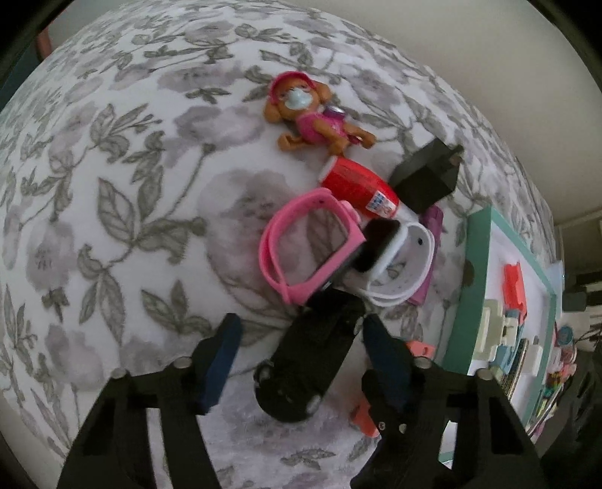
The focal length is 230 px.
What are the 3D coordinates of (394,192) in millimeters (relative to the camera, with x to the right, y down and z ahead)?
(66, -46, 146)

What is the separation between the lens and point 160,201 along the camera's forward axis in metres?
0.12

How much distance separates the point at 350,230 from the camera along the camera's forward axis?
0.11m

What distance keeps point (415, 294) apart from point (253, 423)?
0.13 metres

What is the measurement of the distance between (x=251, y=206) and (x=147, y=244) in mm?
68

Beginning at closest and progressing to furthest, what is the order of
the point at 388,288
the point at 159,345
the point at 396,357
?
1. the point at 396,357
2. the point at 159,345
3. the point at 388,288

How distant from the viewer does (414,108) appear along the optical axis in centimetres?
18.8

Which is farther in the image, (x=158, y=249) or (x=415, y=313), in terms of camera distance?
(x=415, y=313)

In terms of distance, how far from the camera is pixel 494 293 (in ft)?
0.58

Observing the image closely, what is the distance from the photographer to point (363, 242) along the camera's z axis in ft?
0.36

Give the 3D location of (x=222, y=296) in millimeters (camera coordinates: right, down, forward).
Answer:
(-43, 21, 122)

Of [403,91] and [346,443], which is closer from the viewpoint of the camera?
[346,443]

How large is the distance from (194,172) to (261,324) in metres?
0.10

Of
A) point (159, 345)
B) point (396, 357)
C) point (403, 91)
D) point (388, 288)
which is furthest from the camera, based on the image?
point (403, 91)

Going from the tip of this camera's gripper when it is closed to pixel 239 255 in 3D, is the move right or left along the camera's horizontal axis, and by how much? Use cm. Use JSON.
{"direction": "left", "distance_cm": 3.4}

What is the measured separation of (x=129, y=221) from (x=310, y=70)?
0.655 feet

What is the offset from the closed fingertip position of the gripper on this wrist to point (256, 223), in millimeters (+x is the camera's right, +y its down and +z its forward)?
(-25, -55, 2)

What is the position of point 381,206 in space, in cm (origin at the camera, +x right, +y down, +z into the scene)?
(5.1, -3.2, 13.6)

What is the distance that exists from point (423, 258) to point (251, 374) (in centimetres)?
12.7

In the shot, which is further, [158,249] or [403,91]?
[403,91]

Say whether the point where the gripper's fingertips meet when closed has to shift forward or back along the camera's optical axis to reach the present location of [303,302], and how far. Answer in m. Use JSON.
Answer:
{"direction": "back", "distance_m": 0.028}

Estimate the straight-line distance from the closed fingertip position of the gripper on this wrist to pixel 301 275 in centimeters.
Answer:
2.5

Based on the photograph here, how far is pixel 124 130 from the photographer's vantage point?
119 millimetres

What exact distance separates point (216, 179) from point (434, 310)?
0.593ft

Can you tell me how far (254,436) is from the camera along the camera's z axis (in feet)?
0.36

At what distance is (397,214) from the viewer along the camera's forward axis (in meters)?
0.14

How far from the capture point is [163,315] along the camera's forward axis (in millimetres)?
111
